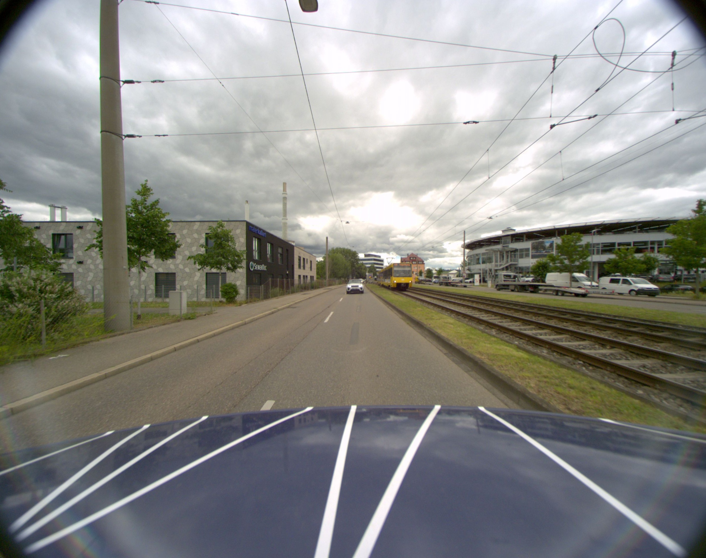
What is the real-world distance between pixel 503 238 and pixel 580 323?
2559 inches

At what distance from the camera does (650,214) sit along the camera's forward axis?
46942 millimetres

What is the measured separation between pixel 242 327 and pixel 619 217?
68263mm

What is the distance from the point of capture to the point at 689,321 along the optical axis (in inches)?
292

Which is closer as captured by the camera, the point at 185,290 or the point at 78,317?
the point at 78,317

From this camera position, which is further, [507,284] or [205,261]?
[507,284]

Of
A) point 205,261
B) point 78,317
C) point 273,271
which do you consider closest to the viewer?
point 78,317

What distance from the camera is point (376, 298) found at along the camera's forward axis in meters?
18.9

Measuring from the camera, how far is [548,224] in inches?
2128

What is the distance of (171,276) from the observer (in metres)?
24.2

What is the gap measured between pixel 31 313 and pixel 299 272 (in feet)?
126

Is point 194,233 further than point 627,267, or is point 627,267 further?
point 627,267

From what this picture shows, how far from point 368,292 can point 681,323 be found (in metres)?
20.3

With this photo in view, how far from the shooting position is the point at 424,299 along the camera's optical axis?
18.5 metres

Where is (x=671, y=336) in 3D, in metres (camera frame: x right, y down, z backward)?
(8.52, 1.46, -6.67)

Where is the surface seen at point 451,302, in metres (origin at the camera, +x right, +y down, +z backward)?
(6.02, 1.27, -15.42)

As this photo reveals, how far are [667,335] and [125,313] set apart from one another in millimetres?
15693

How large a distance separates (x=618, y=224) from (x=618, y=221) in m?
5.07

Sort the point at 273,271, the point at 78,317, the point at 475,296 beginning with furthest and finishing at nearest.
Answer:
the point at 273,271
the point at 475,296
the point at 78,317

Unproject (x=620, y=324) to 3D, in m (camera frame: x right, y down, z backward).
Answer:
(8.63, 1.39, -8.05)

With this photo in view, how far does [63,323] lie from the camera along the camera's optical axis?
620 cm

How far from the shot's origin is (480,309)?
459 inches

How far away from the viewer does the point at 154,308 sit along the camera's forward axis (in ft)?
48.1
